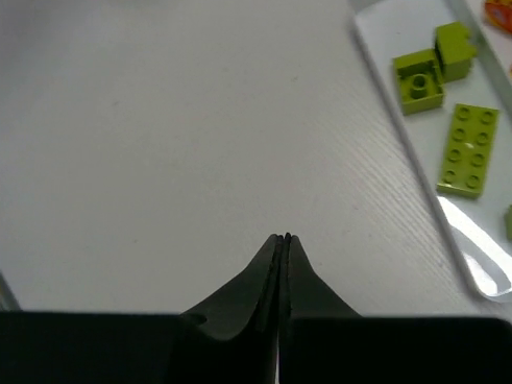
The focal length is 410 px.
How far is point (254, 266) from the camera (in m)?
0.109
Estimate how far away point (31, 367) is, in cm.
3.1
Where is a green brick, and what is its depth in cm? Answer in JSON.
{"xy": [466, 156], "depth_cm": 29.1}
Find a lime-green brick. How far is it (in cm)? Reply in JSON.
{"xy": [418, 77], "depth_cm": 31.3}
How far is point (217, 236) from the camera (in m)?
0.353
